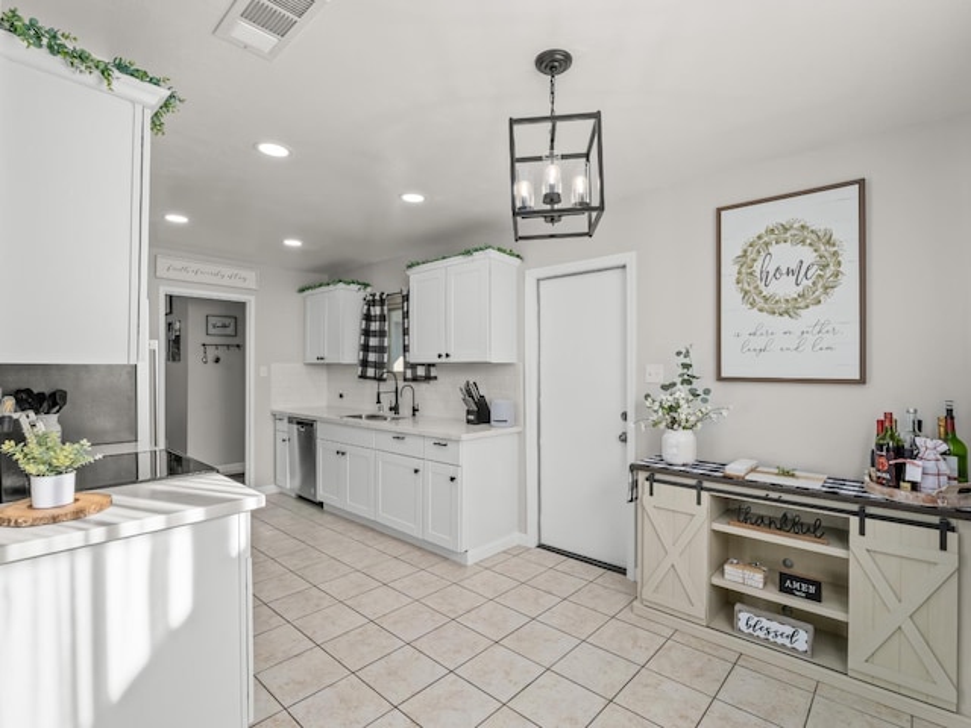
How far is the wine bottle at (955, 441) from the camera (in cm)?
211.9
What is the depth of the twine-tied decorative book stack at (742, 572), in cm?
251.2
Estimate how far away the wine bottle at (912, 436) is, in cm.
221.7
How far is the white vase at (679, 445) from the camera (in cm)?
277.7
